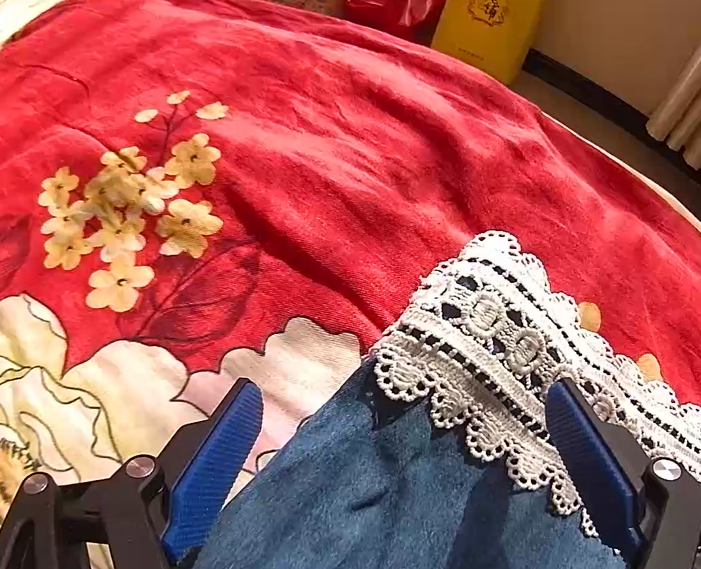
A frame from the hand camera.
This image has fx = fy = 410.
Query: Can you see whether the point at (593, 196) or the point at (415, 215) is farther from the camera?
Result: The point at (593, 196).
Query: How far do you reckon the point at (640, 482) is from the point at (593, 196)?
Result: 17.4 centimetres.
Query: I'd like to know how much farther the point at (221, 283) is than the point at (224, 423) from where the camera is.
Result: 5.5 centimetres.
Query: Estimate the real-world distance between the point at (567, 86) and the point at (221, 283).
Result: 138.0 centimetres.
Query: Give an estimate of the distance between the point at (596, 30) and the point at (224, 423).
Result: 140.0 centimetres.
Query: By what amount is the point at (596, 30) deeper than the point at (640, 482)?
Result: 86.0 centimetres.
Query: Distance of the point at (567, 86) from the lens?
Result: 110.0 centimetres.
